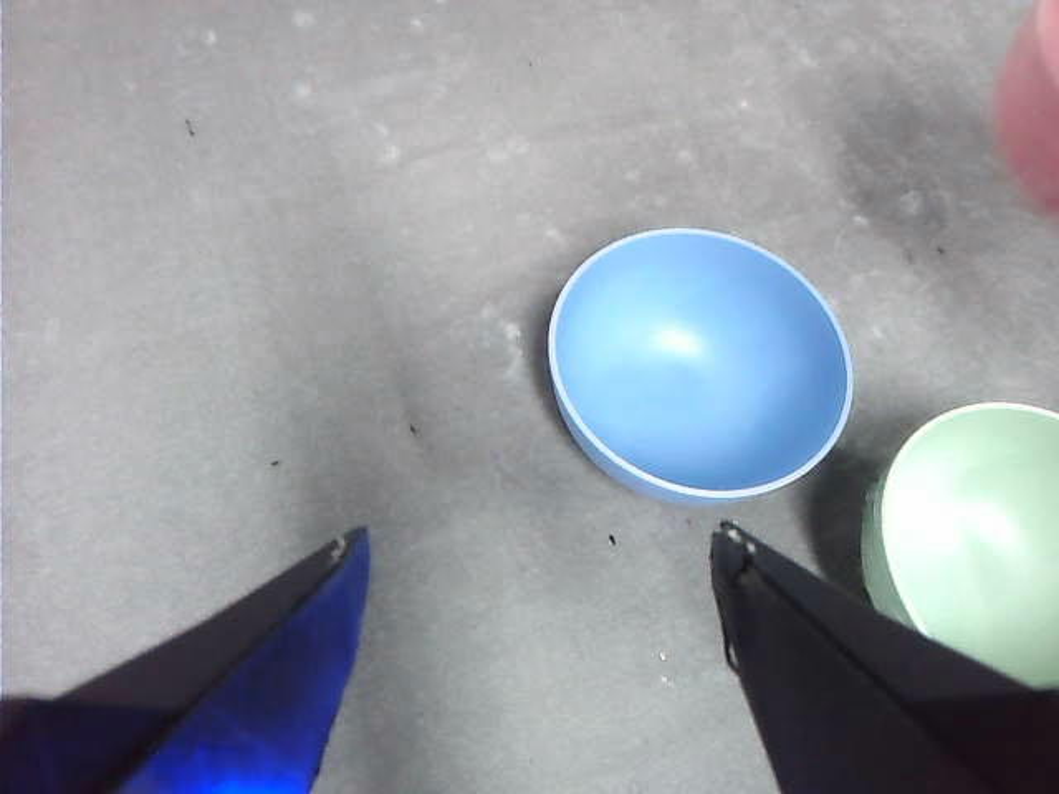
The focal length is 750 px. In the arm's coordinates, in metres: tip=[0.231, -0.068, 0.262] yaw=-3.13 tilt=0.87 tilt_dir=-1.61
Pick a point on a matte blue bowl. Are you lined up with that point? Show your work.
Matte blue bowl: pixel (700, 356)
Going straight down, the gripper lands at: (513, 721)
Gap right in the image ≈ 0.106 m
Gap up in the image ≈ 0.192 m
Image right, in the arm's axes = (cos(yaw), sin(yaw)) = (cos(-3.13), sin(-3.13)) = (-1.000, -0.012)
Image up, in the arm's axes = (-sin(yaw), cos(yaw)) = (0.012, -1.000)
Move = gap right × image right + gap up × image up = 0.106 × (-1.000, -0.012) + 0.192 × (0.012, -1.000) = (-0.104, -0.193) m
New position = tip + move = (0.231, -0.068) + (-0.104, -0.193) = (0.127, -0.261) m
Length of the move = √((-0.104)² + (-0.193)²) = 0.219 m
Lined up (within 0.02 m)? 0.219 ≥ 0.02, so no
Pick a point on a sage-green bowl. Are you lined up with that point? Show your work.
Sage-green bowl: pixel (962, 521)
Going straight down, the gripper lands at: (513, 721)
Gap right in the image ≈ 0.246 m
Gap up in the image ≈ 0.100 m
Image right, in the arm's axes = (cos(yaw), sin(yaw)) = (cos(-3.13), sin(-3.13)) = (-1.000, -0.012)
Image up, in the arm's axes = (-sin(yaw), cos(yaw)) = (0.012, -1.000)
Move = gap right × image right + gap up × image up = 0.246 × (-1.000, -0.012) + 0.100 × (0.012, -1.000) = (-0.245, -0.103) m
New position = tip + move = (0.231, -0.068) + (-0.245, -0.103) = (-0.014, -0.171) m
Length of the move = √((-0.245)² + (-0.103)²) = 0.266 m
Lined up (within 0.02 m)? 0.266 ≥ 0.02, so no
